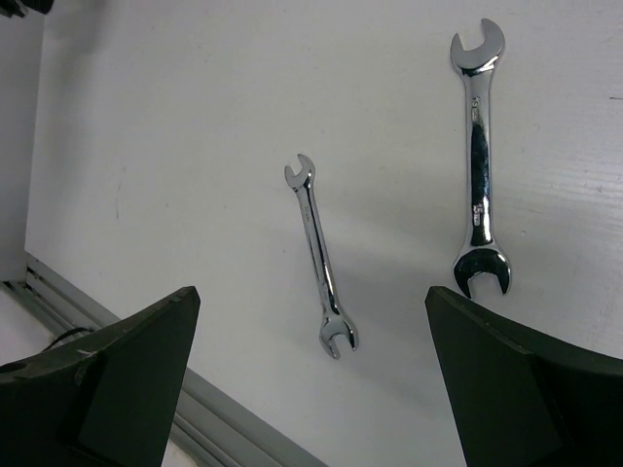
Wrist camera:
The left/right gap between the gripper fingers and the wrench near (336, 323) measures 1.7 cm right.
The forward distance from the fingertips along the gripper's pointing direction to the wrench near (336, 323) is 5.4 cm.
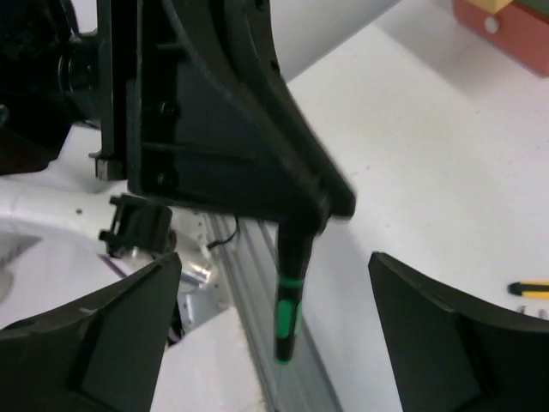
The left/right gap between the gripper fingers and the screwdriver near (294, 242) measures 0.8 cm right.
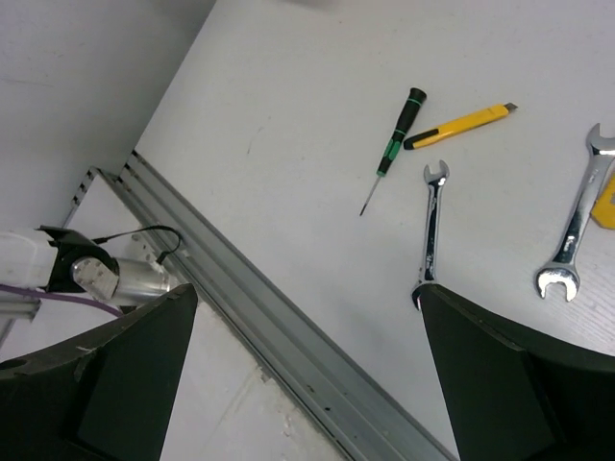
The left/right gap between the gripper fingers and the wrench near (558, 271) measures 20.8 cm right.
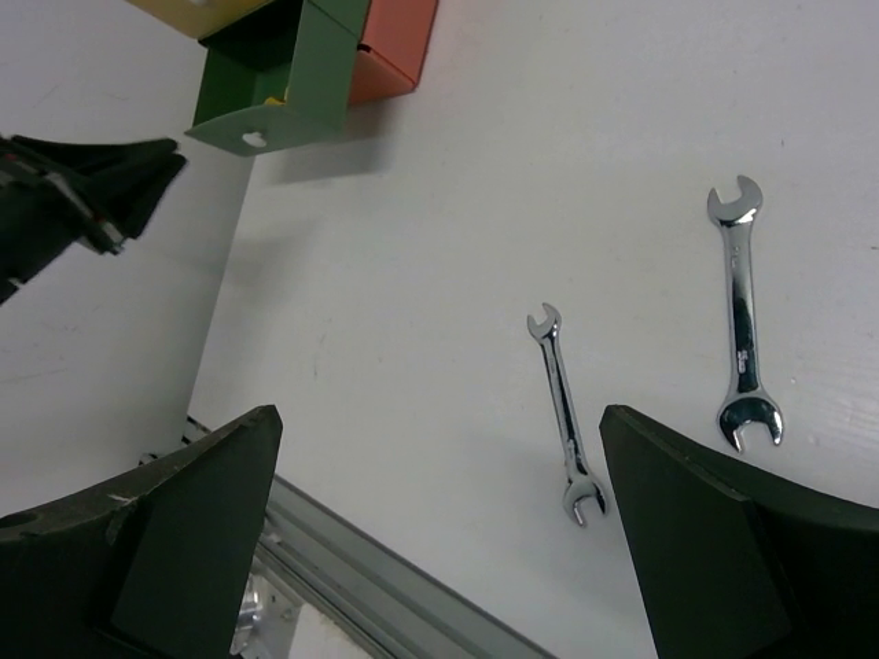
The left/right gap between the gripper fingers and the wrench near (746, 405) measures 16.6 cm right.
